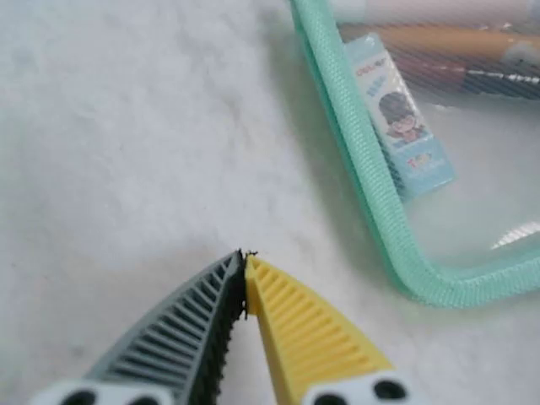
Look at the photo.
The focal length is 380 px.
Not the pixel distance, the real one: how far is the eraser near (400,118) from the spot at pixel (460,317)? (in cm) Round it.
Answer:
8 centimeters.
Compute the norm of the vector from the spot at pixel (201,58) to the spot at pixel (301,235). (in cm) Round it.
Answer:
9 centimeters.
From this vantage point, how far off is the spot at pixel (385,225)? (in cm) Round it.
Answer:
14 centimeters.
